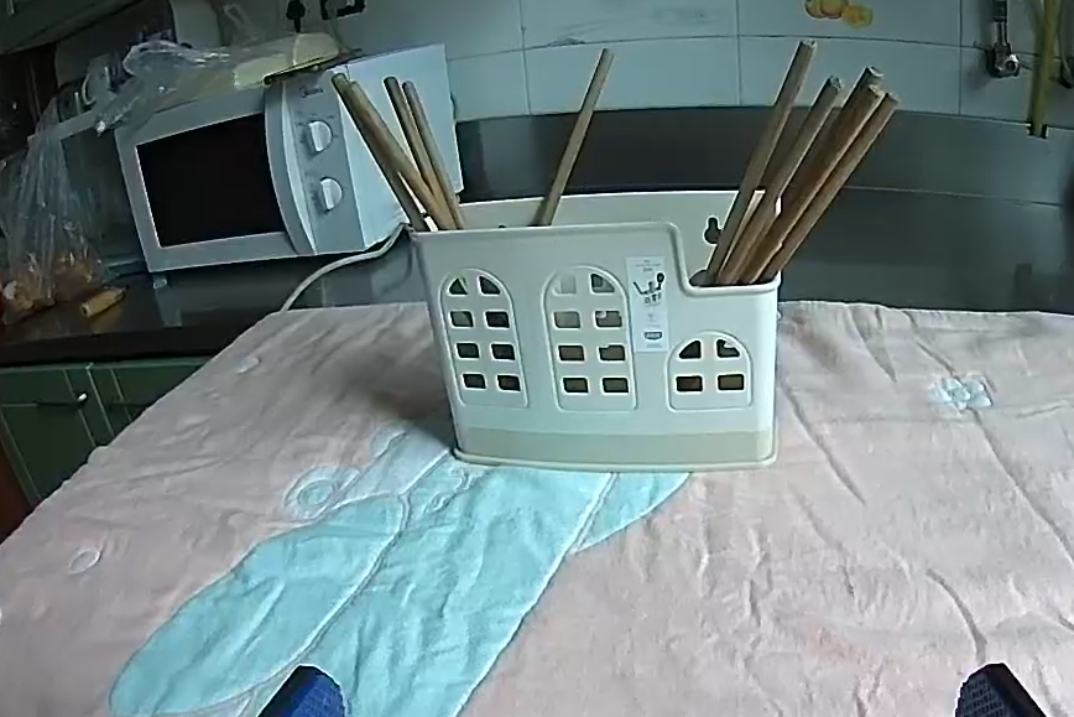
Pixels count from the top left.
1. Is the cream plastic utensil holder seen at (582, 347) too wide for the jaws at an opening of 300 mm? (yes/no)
no
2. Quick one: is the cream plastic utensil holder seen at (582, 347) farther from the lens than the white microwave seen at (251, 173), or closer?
closer
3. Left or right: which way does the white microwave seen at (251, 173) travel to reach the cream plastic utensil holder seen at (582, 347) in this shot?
right
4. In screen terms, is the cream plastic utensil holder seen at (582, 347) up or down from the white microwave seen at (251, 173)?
down
